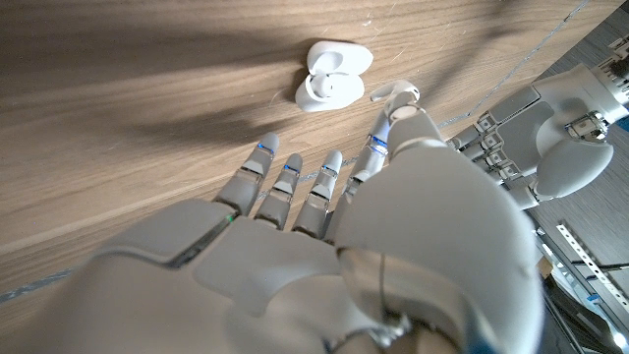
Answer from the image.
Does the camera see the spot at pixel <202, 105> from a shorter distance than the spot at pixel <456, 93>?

Yep.

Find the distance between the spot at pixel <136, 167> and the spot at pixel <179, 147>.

About 3.4 cm, straight-line.

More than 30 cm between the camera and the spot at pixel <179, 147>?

Nope.

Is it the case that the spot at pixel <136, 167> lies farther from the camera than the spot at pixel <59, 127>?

Yep.

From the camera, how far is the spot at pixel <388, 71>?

Roughly 22.7 cm.

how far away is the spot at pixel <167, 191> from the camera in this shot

About 20.6 cm.

